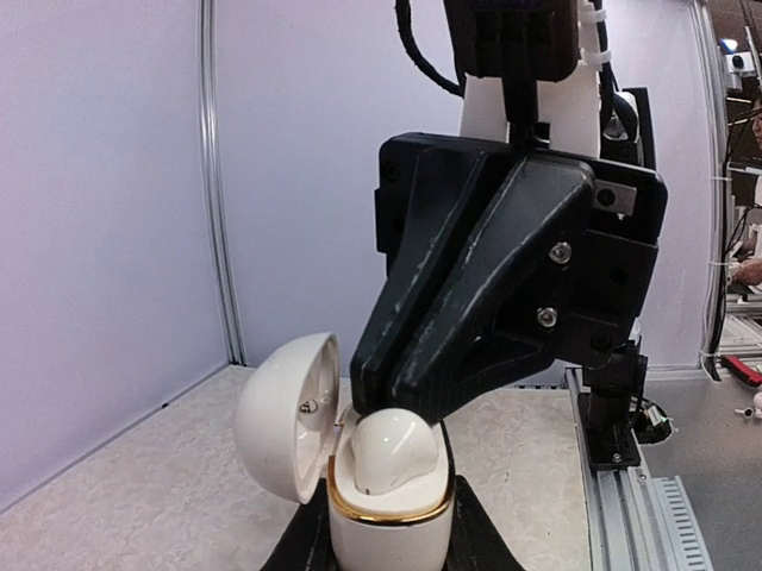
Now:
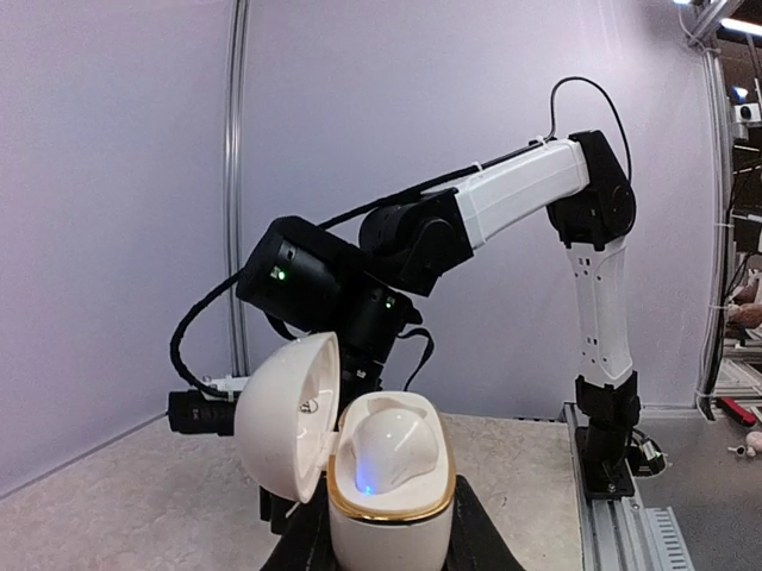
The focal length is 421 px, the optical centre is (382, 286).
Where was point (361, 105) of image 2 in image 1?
[336, 75]
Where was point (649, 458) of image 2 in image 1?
[655, 424]
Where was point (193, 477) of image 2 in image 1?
[191, 471]
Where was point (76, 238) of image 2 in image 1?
[55, 240]
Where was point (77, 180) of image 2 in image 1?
[51, 181]
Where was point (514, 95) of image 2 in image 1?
hidden
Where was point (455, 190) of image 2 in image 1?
moved
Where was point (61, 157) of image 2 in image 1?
[31, 160]
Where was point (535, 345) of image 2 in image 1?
hidden
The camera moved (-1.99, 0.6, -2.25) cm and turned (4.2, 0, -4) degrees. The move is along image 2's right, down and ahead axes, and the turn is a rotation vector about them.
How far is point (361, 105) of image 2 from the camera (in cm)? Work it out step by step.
In image 1: (336, 75)
Lens distortion: too large to triangulate
Depth by eye ≈ 80.2 cm
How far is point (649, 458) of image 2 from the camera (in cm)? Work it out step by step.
In image 1: (655, 424)
Lens distortion: too large to triangulate
Depth by eye ≈ 51.3 cm
